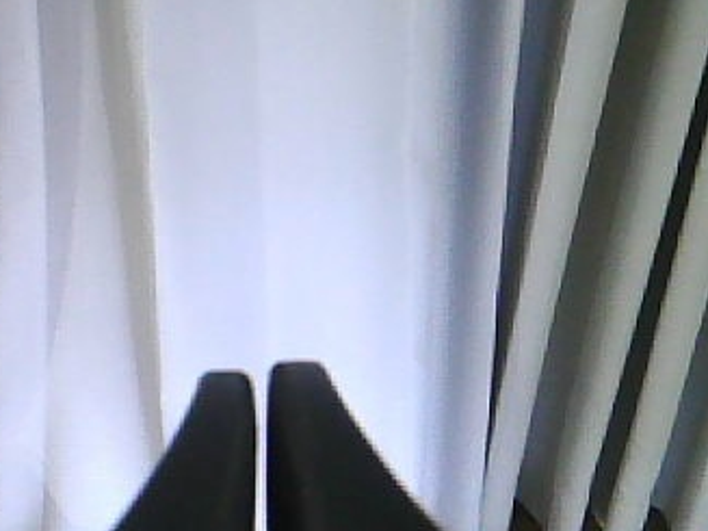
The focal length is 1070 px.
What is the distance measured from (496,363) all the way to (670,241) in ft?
0.696

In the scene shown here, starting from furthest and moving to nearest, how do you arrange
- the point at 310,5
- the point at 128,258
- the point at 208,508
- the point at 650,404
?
the point at 650,404
the point at 128,258
the point at 310,5
the point at 208,508

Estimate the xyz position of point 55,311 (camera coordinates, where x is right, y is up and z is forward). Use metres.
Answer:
(-0.254, -0.040, 0.902)

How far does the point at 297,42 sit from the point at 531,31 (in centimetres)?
24.0

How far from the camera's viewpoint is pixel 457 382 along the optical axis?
3.708ft

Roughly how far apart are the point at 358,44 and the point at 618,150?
1.135 ft

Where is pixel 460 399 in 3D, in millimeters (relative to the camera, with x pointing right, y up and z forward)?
(109, -138, 1143)

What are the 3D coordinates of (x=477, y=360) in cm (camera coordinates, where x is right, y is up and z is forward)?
(12.4, -9.5, 111.1)

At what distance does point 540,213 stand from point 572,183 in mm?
40

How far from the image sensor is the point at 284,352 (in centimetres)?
93.6

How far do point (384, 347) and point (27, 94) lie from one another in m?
0.369

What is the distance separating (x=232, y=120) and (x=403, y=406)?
0.307 metres

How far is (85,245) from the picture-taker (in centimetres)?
87.6

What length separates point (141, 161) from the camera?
2.577ft

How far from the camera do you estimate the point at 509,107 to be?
0.942 m

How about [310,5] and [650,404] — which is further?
[650,404]

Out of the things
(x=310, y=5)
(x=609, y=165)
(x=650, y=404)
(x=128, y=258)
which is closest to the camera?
(x=310, y=5)

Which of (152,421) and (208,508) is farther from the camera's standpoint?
(152,421)

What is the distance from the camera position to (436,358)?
1092mm

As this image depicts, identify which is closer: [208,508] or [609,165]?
[208,508]

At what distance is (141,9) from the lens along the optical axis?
2.398ft

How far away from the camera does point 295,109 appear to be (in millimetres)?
838

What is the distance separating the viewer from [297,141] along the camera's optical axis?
0.850 meters
